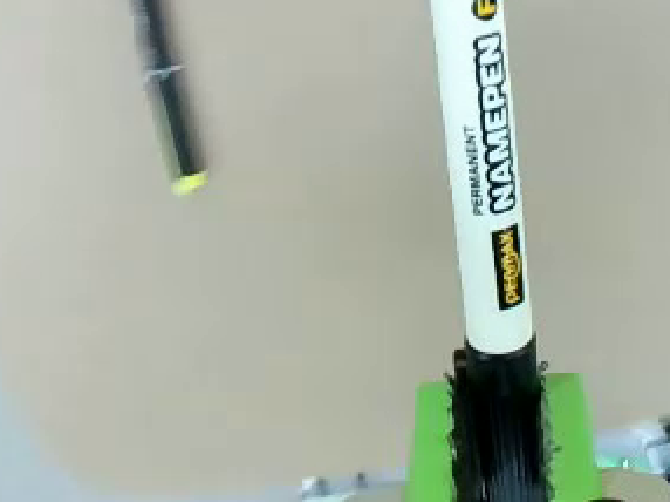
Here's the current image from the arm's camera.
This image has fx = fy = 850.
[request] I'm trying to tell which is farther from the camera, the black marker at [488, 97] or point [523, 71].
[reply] point [523, 71]
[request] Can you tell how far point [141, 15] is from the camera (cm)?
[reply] 30.3 cm
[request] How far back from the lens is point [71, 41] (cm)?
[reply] 32.6 cm
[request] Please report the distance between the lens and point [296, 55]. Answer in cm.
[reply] 30.6 cm
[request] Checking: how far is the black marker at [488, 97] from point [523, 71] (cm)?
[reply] 19.1 cm
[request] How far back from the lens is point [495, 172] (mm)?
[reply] 114 mm
